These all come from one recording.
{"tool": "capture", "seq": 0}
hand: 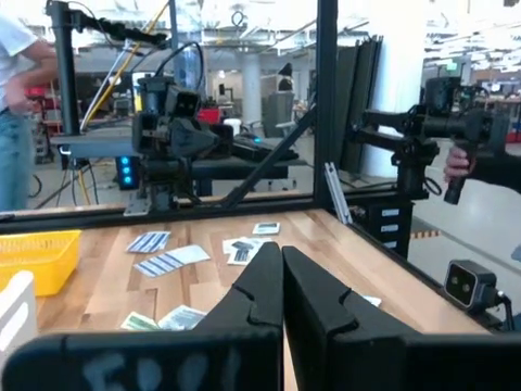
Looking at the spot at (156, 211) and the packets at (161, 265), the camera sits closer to the packets at (161, 265).
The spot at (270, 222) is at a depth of 65.4 centimetres.
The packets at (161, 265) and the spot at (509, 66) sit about 380.6 centimetres from each other.
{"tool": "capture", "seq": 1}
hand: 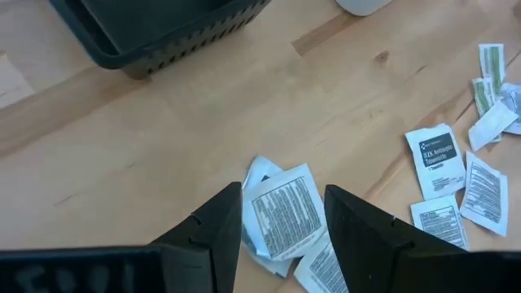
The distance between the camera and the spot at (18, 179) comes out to 12.6 centimetres.
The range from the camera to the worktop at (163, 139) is 14.9 centimetres.
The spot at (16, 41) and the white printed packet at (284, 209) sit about 17.0 centimetres from each other.
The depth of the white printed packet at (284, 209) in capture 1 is 16.3 centimetres.
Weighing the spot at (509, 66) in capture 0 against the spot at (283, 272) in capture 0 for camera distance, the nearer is the spot at (283, 272) in capture 0.
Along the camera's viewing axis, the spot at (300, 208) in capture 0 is 77.6 centimetres out.
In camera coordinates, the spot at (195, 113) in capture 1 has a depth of 15.7 centimetres.
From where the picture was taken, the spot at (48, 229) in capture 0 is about 65.5 centimetres away.
